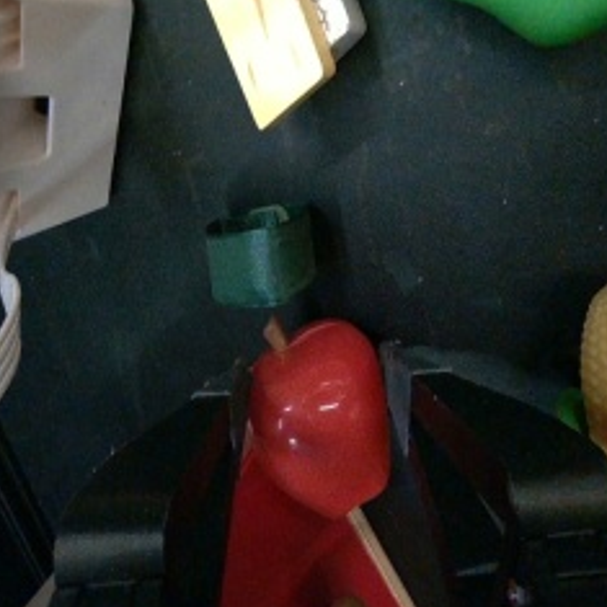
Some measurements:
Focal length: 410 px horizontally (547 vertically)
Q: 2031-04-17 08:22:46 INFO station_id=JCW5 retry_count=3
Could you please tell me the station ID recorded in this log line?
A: The station ID is JCW5.
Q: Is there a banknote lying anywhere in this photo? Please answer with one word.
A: No
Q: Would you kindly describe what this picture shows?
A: A shiny red toy apple sits between the dark jaws of a gripper, with a dark green band in front of it and wooden, yellow and bright green items around the edges of a dark surface.
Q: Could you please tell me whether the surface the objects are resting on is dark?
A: Yes, the objects are resting on a dark surface.
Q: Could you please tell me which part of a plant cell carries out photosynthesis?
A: Photosynthesis takes place in the chloroplasts.
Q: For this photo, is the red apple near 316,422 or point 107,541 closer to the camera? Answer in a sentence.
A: Point 107,541 is closer.
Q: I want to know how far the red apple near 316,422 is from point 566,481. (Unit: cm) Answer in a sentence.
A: My estimate is 7.2cm.
